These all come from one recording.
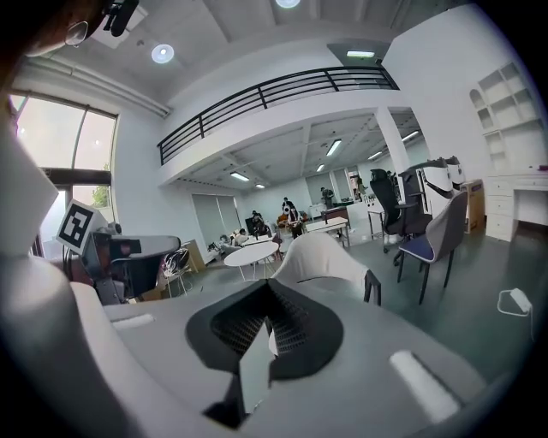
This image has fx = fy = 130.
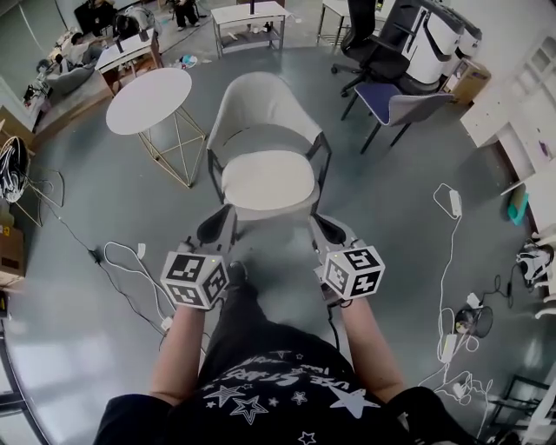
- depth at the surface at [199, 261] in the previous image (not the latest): 3.48m
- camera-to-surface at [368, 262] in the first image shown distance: 1.40m
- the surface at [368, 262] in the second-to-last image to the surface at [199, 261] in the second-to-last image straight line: 4.07m
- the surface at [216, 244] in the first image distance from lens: 4.63m
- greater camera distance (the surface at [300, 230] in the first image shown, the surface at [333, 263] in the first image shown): the surface at [300, 230] in the first image shown
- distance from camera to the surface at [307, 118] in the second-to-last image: 1.86m
